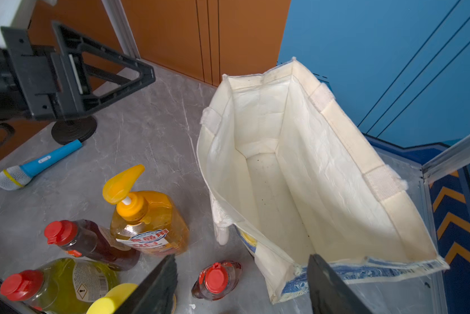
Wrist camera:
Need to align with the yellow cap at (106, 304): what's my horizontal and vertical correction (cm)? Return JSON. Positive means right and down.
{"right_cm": -13.9, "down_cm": 12.3}

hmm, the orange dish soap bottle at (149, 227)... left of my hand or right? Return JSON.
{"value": "left"}

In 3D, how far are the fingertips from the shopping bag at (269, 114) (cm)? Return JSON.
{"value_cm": 40.7}

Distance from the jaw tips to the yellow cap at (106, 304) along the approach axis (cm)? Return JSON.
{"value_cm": 4.5}

